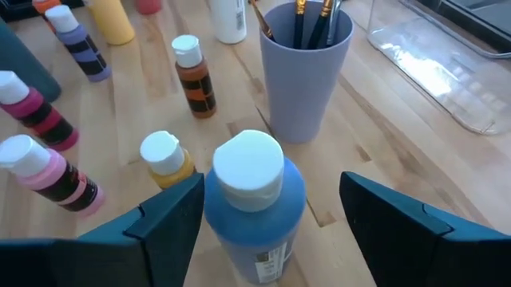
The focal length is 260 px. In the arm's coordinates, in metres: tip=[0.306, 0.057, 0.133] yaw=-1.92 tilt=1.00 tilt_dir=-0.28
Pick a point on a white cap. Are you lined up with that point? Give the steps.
White cap: pixel (254, 209)
Where the gripper would land if it went straight down: (278, 184)
Gap right in the image ~ -0.010 m
Gap up in the image ~ -0.013 m
Image right, in the arm's axes = (cos(yaw), sin(yaw)) = (cos(-1.92), sin(-1.92)) = (-0.342, -0.940)
Image up, in the arm's axes = (-sin(yaw), cos(yaw)) = (0.940, -0.342)
Move = gap right * image right + gap up * image up = -0.010 * (-0.342, -0.940) + (-0.013) * (0.940, -0.342) = (-0.009, 0.014) m
New position = tip + move = (0.306, 0.057) + (-0.009, 0.014) = (0.297, 0.071) m
Distance to move = sqrt((-0.009)**2 + 0.014**2) = 0.017 m
Lined up (within 0.02 m)? 0.017 < 0.02, so yes
